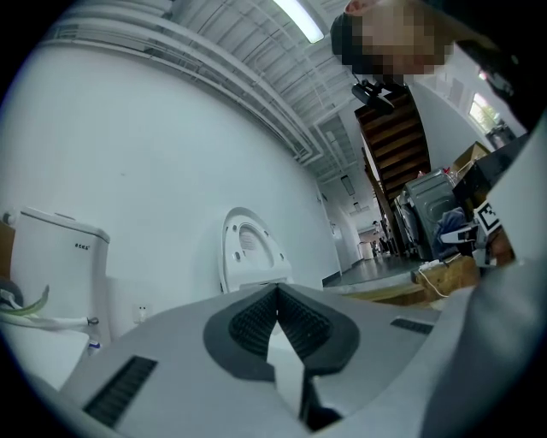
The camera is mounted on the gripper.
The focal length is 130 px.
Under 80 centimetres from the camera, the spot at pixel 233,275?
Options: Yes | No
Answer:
Yes
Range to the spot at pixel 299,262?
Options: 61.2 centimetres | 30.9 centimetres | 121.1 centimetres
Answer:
121.1 centimetres
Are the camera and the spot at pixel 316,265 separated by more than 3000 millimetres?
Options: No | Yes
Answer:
No
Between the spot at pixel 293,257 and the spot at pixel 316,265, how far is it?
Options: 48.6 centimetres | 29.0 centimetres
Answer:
48.6 centimetres
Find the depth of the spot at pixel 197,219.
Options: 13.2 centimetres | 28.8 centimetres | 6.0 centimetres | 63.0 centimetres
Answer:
63.0 centimetres
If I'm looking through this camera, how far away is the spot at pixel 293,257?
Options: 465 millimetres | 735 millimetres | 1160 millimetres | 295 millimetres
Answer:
1160 millimetres
